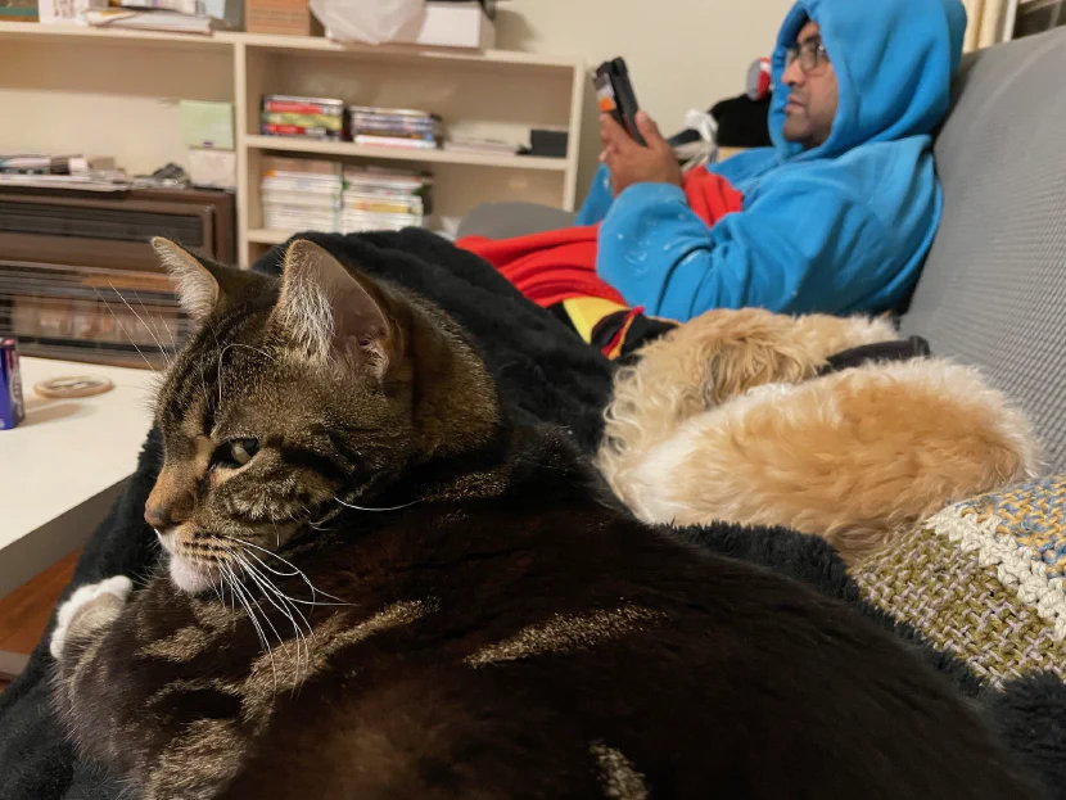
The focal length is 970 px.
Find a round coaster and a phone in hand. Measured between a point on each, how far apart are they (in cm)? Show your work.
Round coaster: pixel (73, 387), depth ≈ 131.7 cm
Phone in hand: pixel (618, 96), depth ≈ 160.3 cm
Offset in the image plane ≈ 90.1 cm
Depth offset = 160.3 - 131.7 = 28.6 cm
Distance = sqrt(offset in the image plane^2 + depth offset^2) = sqrt(90.1^2 + 28.6^2) = 94.5 cm
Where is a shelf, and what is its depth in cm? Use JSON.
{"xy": [398, 154], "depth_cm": 201.8}
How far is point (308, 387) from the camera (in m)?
0.732
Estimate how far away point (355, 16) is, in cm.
188.2
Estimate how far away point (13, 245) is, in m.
2.070
